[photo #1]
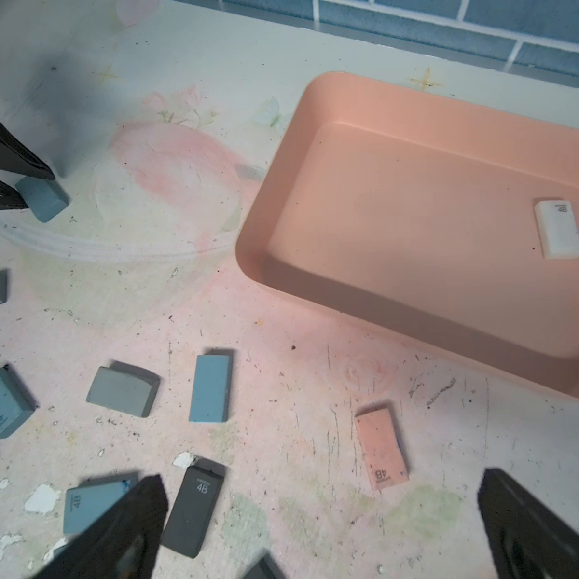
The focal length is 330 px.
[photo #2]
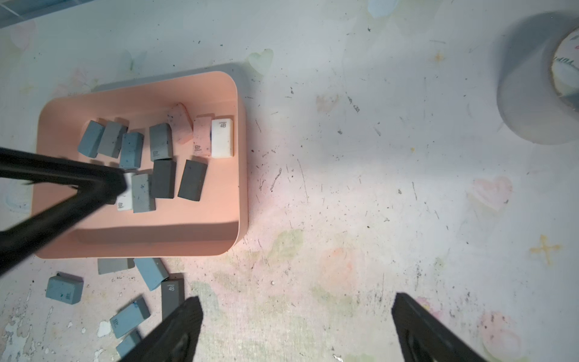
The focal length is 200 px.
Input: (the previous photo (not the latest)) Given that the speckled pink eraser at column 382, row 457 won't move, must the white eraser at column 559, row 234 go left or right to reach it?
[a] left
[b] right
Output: a
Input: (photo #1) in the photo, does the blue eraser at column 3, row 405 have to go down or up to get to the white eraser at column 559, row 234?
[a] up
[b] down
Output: a
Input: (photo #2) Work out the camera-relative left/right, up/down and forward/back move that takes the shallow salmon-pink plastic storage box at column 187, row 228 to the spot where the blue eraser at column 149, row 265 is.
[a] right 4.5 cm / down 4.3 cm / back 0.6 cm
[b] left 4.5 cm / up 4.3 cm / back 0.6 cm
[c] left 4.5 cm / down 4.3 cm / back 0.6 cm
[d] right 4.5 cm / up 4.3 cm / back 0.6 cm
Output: c
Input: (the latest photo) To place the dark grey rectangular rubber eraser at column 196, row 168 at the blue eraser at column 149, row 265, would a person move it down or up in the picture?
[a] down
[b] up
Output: a
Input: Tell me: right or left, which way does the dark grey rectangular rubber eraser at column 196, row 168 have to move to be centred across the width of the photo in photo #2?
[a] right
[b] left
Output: a
